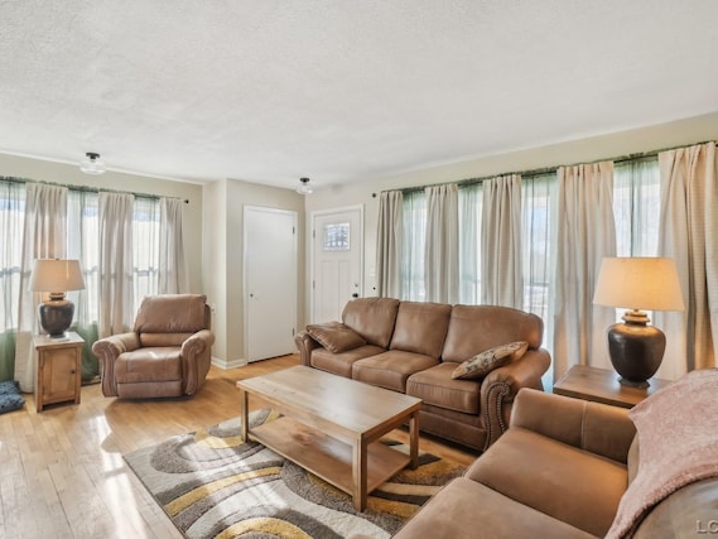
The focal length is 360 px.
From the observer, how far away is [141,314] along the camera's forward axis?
3841 mm

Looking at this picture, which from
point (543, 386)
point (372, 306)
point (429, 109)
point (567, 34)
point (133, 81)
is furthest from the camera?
point (372, 306)

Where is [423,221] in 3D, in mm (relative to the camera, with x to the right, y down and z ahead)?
(718, -539, 4052)

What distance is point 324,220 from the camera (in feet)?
16.7

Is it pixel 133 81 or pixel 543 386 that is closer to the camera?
pixel 133 81

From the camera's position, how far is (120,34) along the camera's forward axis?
1643 millimetres

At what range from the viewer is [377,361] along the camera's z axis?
10.3ft

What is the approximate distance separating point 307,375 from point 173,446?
105 cm

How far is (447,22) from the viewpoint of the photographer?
1.60 m

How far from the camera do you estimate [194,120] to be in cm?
266

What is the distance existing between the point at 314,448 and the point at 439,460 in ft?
2.78

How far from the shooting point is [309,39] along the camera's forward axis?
1708 millimetres

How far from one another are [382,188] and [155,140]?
2.49m

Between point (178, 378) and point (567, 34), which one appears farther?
point (178, 378)

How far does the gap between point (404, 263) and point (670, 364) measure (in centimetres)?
242

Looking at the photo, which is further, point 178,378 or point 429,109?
point 178,378

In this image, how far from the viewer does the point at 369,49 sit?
1796 mm

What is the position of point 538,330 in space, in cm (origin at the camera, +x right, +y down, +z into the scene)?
(146, 50, 298)

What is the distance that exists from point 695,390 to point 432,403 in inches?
65.3

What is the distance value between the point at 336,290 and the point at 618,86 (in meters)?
3.60

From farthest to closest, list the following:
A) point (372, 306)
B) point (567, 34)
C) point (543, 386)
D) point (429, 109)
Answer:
point (372, 306) > point (543, 386) > point (429, 109) > point (567, 34)

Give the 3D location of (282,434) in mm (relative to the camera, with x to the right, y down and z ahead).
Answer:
(-559, 1193, 2563)

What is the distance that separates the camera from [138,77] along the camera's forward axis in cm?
202
